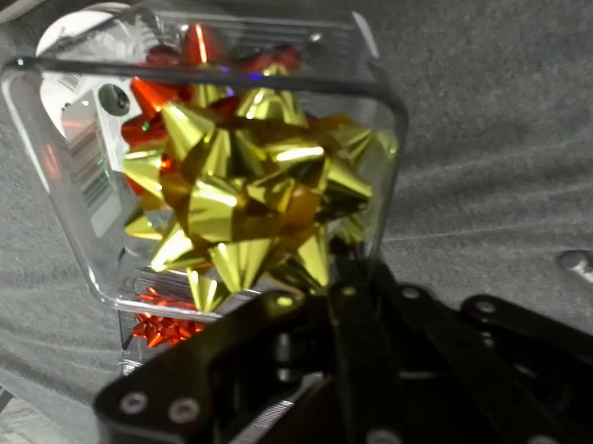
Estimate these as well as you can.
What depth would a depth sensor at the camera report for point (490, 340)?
Approximately 11.7 centimetres.
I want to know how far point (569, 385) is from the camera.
Approximately 10.6 centimetres.
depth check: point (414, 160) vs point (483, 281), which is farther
Point (483, 281).
